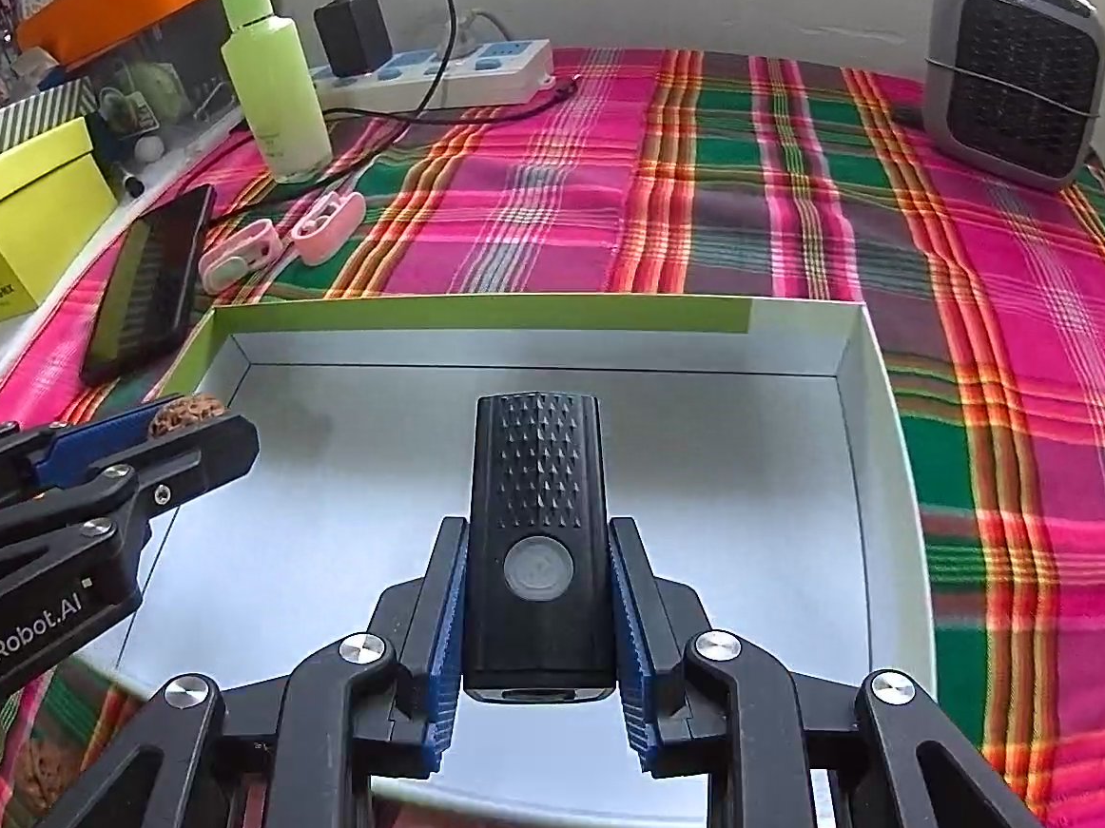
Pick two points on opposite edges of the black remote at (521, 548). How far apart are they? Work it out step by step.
Real size ~ 2.6 cm
Endpoints: (469, 548), (606, 548)
Size in the image = 606 - 469 = 137 px
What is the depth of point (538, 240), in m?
0.258
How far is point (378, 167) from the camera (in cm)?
33.1
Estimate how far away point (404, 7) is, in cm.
50.0
